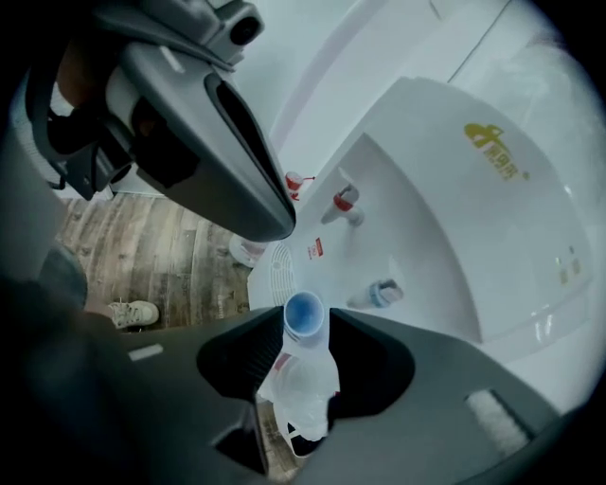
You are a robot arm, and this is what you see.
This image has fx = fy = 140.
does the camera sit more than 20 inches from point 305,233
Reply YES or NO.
NO

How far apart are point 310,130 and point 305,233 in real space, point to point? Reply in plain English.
They're about 19.3 inches apart.

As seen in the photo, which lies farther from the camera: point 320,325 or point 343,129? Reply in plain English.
Point 343,129, it's more distant.

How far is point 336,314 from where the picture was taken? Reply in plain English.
Approximately 3.6 inches.

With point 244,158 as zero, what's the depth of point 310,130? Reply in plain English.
Roughly 18.2 inches farther from the camera.

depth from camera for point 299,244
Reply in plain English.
It's 12.5 inches away.

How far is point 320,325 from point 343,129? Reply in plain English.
Roughly 26.7 inches in a straight line.

